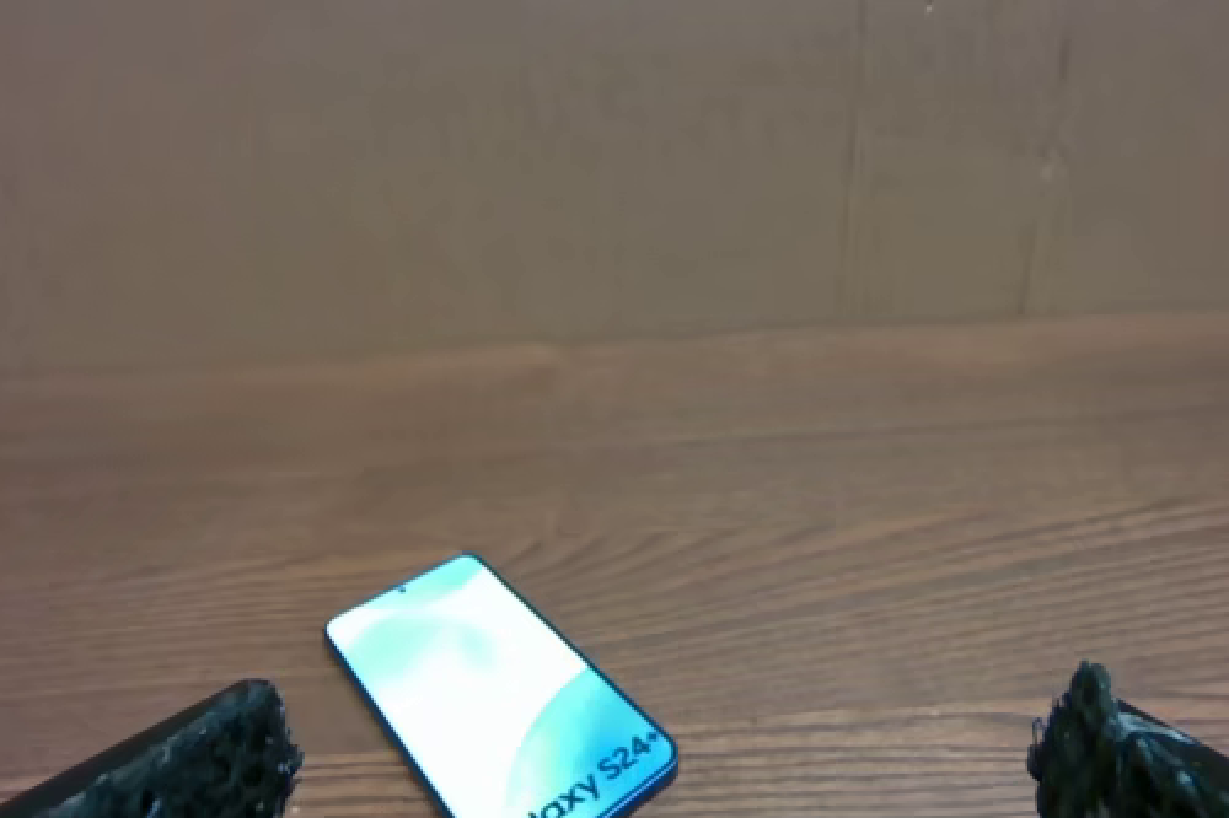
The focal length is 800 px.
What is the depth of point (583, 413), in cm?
51.7
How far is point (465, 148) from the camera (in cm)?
53.9
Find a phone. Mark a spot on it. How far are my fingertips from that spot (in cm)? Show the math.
Where the fingertips would meet: at (673, 725), depth ≈ 9.5 cm
Phone: at (539, 752), depth ≈ 28.3 cm
Forward = object depth - fingertip depth = 28.3 - 9.5 = 18.8 cm
Right of the fingertips ≈ -4.9 cm
Down from the fingertips ≈ 7.6 cm
Total distance = √(forward² + right² + down²) = √(18.8² + (-4.9)² + 7.6²) = 20.9 cm
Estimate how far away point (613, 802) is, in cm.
26.4
